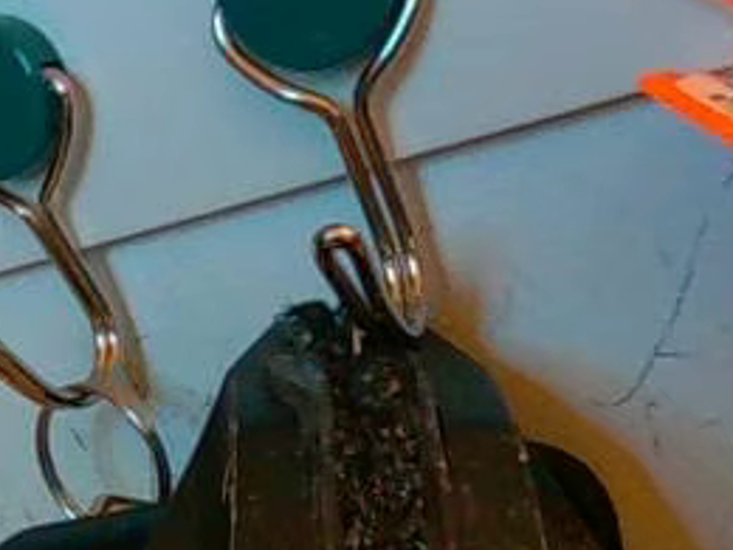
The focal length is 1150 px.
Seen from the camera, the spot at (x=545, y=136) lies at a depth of 10 centimetres.
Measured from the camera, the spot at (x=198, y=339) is 13 centimetres away.
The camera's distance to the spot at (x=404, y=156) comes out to 11 centimetres.
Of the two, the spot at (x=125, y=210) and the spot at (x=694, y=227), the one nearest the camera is the spot at (x=694, y=227).
